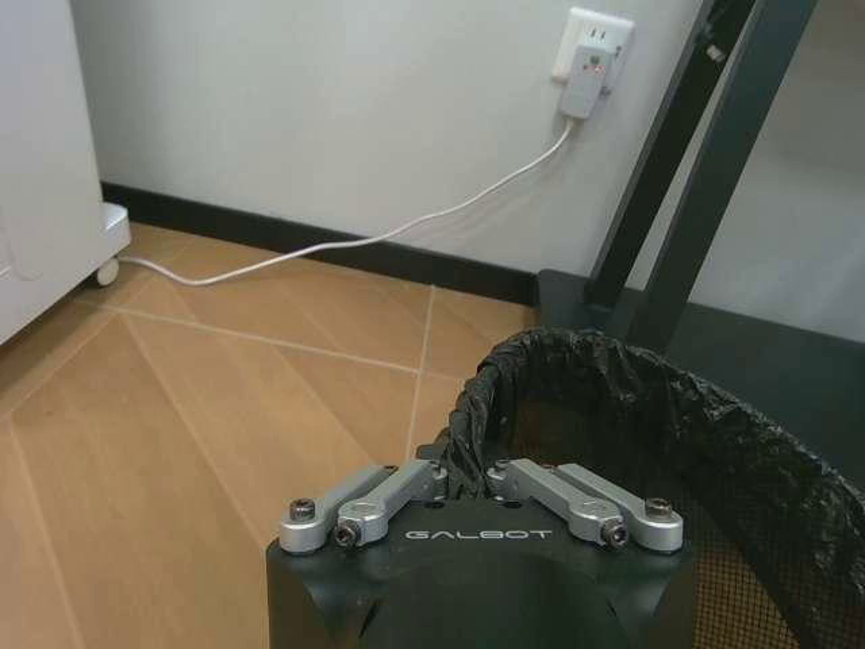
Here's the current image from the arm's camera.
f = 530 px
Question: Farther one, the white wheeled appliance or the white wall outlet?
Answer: The white wall outlet

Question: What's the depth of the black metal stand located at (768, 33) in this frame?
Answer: 17.5 inches

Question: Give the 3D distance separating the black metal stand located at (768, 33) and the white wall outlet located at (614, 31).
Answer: 10.4 inches

